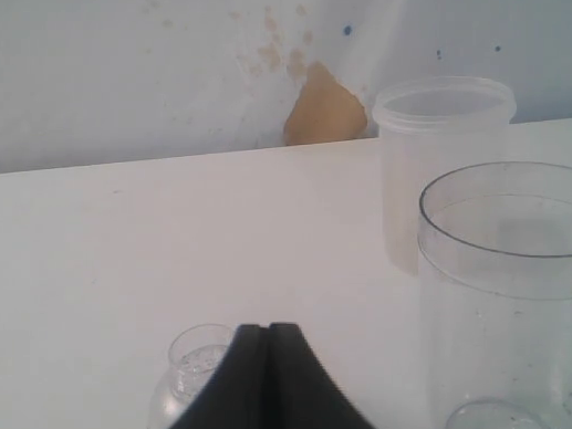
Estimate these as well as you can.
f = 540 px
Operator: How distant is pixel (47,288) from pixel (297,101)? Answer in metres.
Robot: They're about 0.350 metres apart.
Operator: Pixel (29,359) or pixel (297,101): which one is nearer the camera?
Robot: Pixel (29,359) is closest.
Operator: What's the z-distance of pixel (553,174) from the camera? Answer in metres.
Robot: Roughly 0.274 metres.
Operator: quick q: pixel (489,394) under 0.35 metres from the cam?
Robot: Yep
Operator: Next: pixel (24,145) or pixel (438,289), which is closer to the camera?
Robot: The closer one is pixel (438,289).
